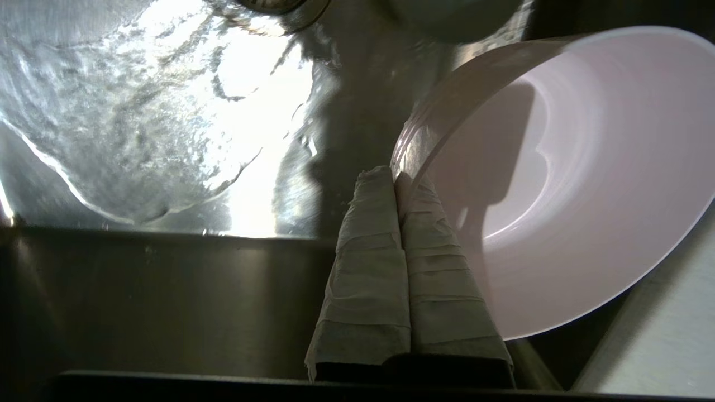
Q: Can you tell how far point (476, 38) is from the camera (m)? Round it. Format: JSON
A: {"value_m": 0.33}
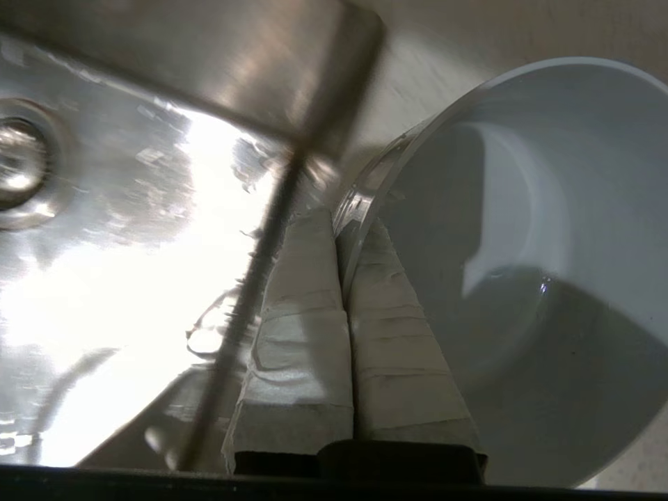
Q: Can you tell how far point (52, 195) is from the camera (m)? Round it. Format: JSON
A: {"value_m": 0.38}
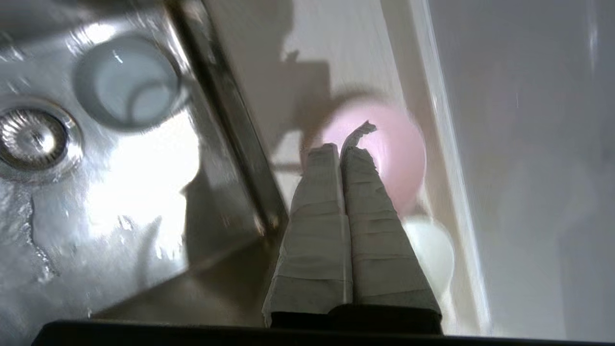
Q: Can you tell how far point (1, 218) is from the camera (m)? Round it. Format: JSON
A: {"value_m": 0.41}
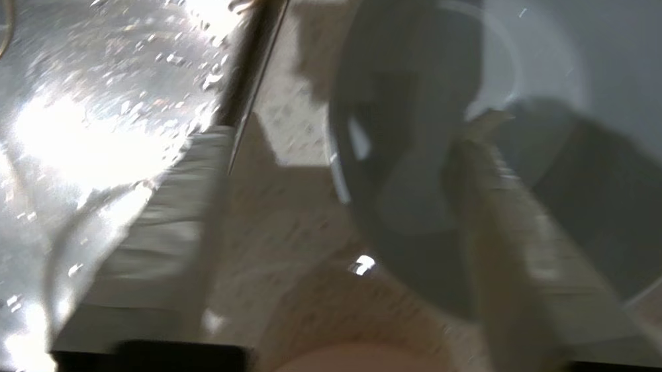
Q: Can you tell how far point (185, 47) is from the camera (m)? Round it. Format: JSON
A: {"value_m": 0.33}
